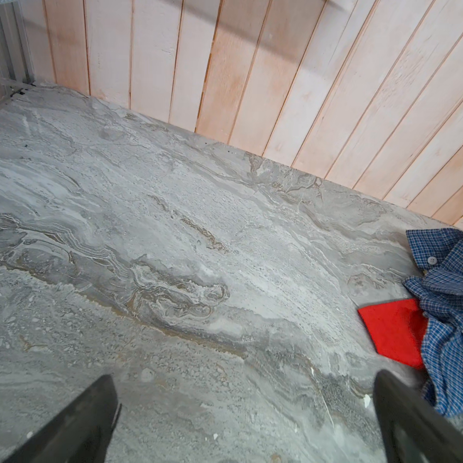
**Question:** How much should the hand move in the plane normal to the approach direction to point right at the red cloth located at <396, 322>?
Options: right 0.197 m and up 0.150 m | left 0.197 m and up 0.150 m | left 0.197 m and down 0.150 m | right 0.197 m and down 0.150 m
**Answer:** right 0.197 m and down 0.150 m

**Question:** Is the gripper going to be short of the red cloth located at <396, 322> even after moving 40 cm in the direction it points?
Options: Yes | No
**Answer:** No

